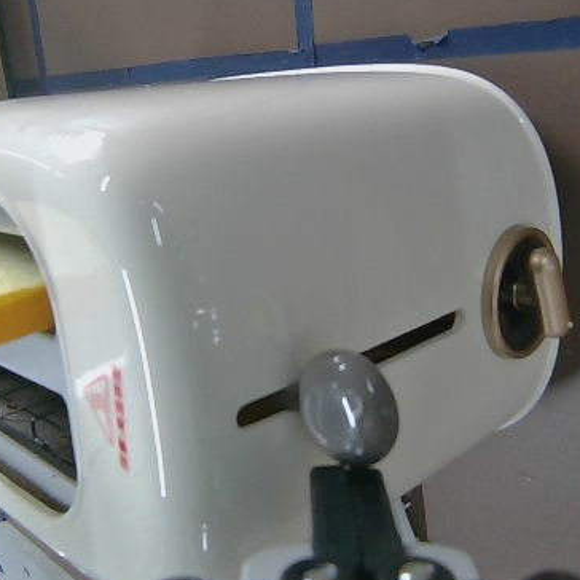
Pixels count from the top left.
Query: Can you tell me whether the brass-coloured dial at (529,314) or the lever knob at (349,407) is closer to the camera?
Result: lever knob
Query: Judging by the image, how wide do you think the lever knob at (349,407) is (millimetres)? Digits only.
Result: 20
